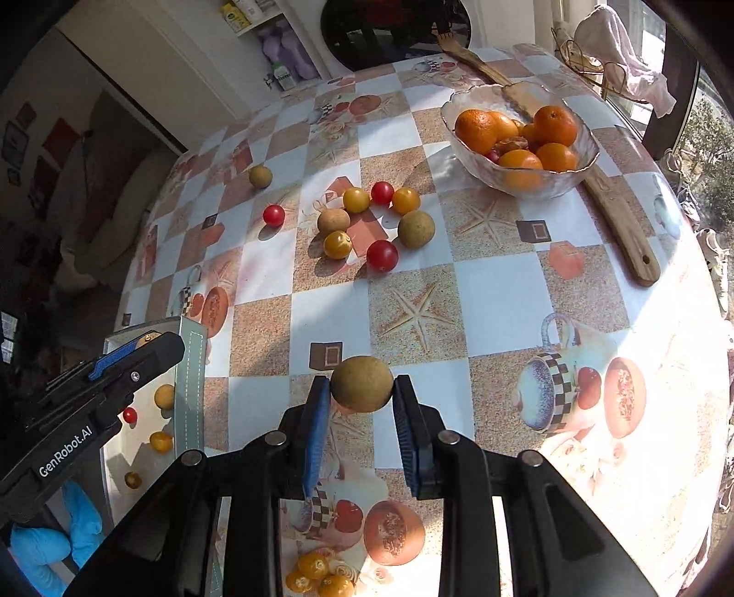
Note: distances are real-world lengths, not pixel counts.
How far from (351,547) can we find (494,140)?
305mm

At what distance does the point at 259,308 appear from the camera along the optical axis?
0.230m

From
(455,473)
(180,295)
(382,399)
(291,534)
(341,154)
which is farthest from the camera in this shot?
(180,295)

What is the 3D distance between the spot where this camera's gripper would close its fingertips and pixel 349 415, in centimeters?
5.7

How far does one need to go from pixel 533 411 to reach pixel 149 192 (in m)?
1.219

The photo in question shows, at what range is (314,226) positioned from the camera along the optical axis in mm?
239

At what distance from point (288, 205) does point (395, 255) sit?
0.140 metres

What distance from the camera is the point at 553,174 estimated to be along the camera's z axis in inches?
5.08

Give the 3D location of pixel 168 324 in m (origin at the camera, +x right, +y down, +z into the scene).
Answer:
(-0.191, 0.011, 0.235)

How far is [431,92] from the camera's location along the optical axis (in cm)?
25.5

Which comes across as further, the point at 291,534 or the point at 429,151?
the point at 429,151

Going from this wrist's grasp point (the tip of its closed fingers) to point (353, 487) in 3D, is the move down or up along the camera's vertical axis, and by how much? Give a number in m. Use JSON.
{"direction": "down", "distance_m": 0.077}

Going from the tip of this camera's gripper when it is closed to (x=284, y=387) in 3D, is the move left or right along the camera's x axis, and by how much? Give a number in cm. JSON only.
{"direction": "left", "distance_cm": 5.7}

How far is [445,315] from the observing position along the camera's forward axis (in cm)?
17.7

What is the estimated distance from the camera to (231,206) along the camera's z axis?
0.299m

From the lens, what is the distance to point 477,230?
18.6 cm

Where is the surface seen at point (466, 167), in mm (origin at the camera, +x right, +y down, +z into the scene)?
(83, -114, 188)

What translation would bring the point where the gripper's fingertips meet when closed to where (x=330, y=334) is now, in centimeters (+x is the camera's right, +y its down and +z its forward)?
(-2.2, -2.2, 7.1)

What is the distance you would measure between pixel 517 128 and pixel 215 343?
33.2 centimetres

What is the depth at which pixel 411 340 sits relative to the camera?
17.9cm

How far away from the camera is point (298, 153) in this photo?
0.288 metres

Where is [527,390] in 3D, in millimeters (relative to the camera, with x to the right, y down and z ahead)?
(101, 46, 144)

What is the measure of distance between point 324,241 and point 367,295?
54mm

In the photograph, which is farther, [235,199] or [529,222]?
[235,199]

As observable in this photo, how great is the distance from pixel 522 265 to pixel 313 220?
177mm

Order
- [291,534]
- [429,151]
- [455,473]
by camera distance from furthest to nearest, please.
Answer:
[429,151], [291,534], [455,473]

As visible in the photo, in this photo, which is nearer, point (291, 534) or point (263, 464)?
point (263, 464)
